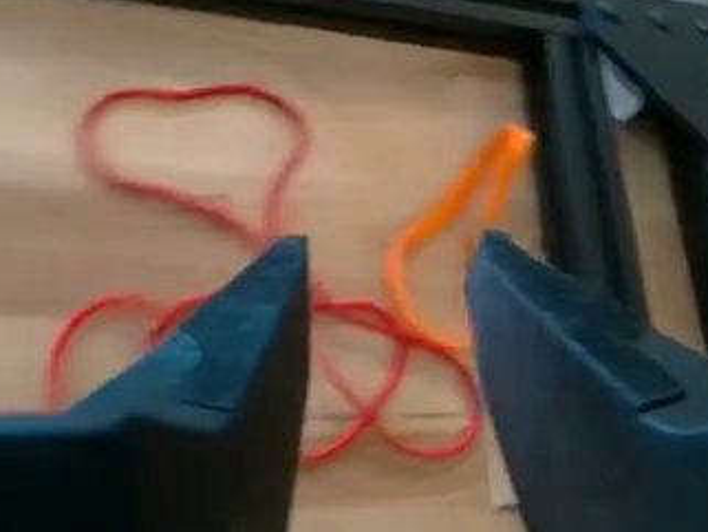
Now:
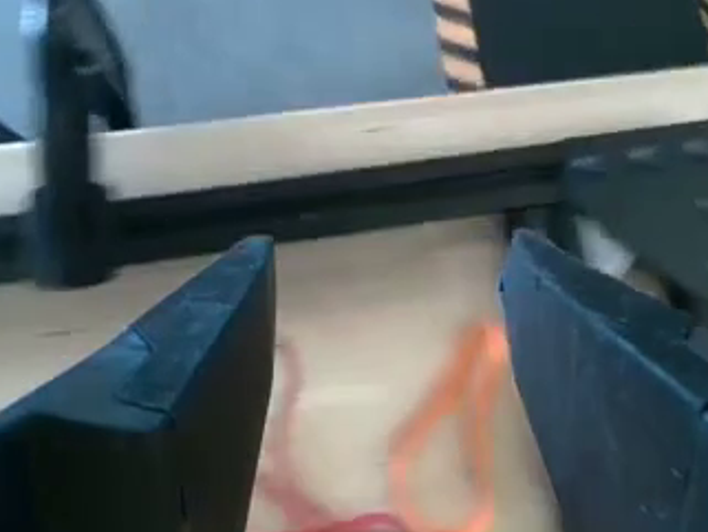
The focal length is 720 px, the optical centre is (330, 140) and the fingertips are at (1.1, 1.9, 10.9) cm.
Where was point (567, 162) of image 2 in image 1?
[584, 1]
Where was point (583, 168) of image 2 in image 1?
[599, 9]
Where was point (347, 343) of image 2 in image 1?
[357, 130]
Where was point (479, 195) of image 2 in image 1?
[500, 9]
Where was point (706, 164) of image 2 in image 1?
out of view
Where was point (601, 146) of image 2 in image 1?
out of view
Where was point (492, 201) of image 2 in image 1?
[512, 18]
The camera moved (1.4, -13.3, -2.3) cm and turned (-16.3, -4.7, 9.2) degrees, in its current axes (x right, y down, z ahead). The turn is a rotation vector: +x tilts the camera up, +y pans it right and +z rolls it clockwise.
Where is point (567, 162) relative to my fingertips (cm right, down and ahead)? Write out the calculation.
In image 1: (584, 1)
Lens distortion: small
With the camera's turn undone = (584, 1) rotated by (16.3, 4.7, -9.2) degrees = (639, -292)
Parallax in y = -292 - 162 = -454 px
Pixels from centre = -292 - 140 = -432 px
Depth = (focal length * move down - pixels from centre * move ahead) / parallax = (720 * (-13.3) - (-432) * (-2.3)) / (-454) = (-9576 - 993.6) / (-454) = -10569.6 / (-454) = 23.3 cm
Right of the camera = (x - centre x) * depth / focal length = (567 - 330) * 23.3 / 720 = 7.7 cm
Down from the camera = (y - centre y) * depth / focal length = (162 - 140) * 23.3 / 720 = 0.7 cm
Offset = (right, down, depth) - fingertips = (7.7, 0.7, 23.3) - (1.1, 1.9, 10.9) = (6.6, -1.2, 12.4) cm
Would the fingertips close on that exact spot? no
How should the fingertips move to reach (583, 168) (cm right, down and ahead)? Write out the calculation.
In image 1: (599, 9)
Lens distortion: small
With the camera's turn undone = (599, 9) rotated by (16.3, 4.7, -9.2) degrees = (657, -285)
Parallax in y = -285 - 168 = -453 px
Pixels from centre = -285 - 140 = -425 px
Depth = (focal length * move down - pixels from centre * move ahead) / parallax = (720 * (-13.3) - (-425) * (-2.3)) / (-453) = (-9576 - 977.5) / (-453) = -10553.5 / (-453) = 23.3 cm
Right of the camera = (x - centre x) * depth / focal length = (583 - 330) * 23.3 / 720 = 8.2 cm
Down from the camera = (y - centre y) * depth / focal length = (168 - 140) * 23.3 / 720 = 0.9 cm
Offset = (right, down, depth) - fingertips = (8.2, 0.9, 23.3) - (1.1, 1.9, 10.9) = (7.1, -1.0, 12.4) cm
Would the fingertips close on that exact spot? no
